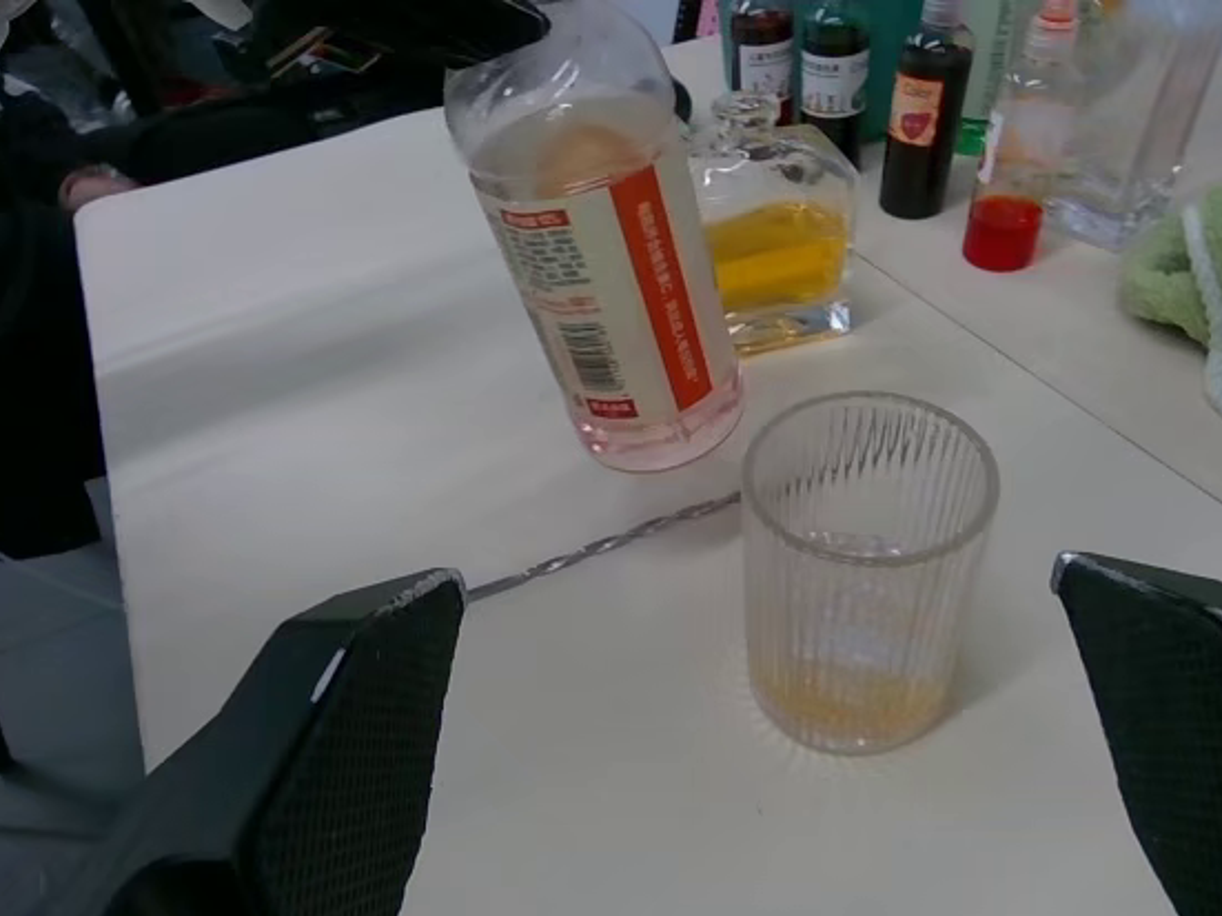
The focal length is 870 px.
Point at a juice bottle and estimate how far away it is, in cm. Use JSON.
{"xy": [562, 123], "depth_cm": 22.7}
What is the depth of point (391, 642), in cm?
7.8
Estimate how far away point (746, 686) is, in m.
0.296
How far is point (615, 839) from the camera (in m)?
0.261
